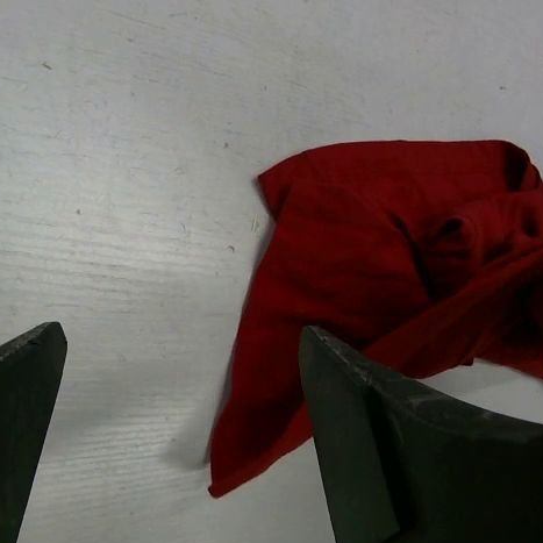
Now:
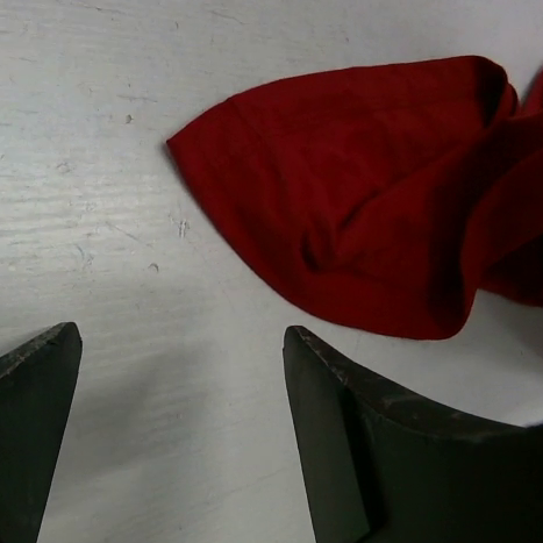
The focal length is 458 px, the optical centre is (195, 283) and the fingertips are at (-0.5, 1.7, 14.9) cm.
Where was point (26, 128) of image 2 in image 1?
[160, 141]
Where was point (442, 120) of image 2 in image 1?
[471, 187]
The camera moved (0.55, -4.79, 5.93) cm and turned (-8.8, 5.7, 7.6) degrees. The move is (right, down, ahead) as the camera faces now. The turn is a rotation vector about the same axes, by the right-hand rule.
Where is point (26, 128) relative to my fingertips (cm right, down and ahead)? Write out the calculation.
Match in image 1: (160, 141)
Lens distortion: small
Without the rotation = (160, 141) rotated by (8.8, -5.7, -7.6) degrees = (85, 66)
Disparity in y = 66 - 128 = -62 px
Pixels from centre = 66 - 283 = -217 px
Depth = (focal length * move down - pixels from centre * move ahead) / disparity = (458 * (-4.79) - (-217) * 5.93) / (-62) = (-2193.82 - (-1286.81)) / (-62) = -907.01 / (-62) = 14.6 cm
Right of the camera = (x - centre x) * depth / focal length = (26 - 195) * 14.6 / 458 = -5.4 cm
Down from the camera = (y - centre y) * depth / focal length = (128 - 283) * 14.6 / 458 = -4.9 cm
Offset = (right, down, depth) - fingertips = (-5.4, -4.9, 14.6) - (-0.5, 1.7, 14.9) = (-4.9, -6.6, -0.3) cm
Between the fingers? no
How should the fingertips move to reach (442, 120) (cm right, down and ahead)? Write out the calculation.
Match in image 1: (471, 187)
Lens distortion: small
Without the rotation = (471, 187) rotated by (8.8, -5.7, -7.6) degrees = (405, 84)
Disparity in x = 405 - 442 = -37 px
Pixels from centre = 405 - 195 = 210 px
Depth = (focal length * move right - pixels from centre * move ahead) / disparity = (458 * 0.55 - 210 * 5.93) / (-37) = (251.9 - 1245.3) / (-37) = -993.4 / (-37) = 26.8 cm
Right of the camera ~ 14.6 cm
Down from the camera ~ -9.6 cm
Offset = (right, down, depth) - fingertips = (14.6, -9.6, 26.8) - (-0.5, 1.7, 14.9) = (15.1, -11.3, 11.9) cm
Between the fingers? no
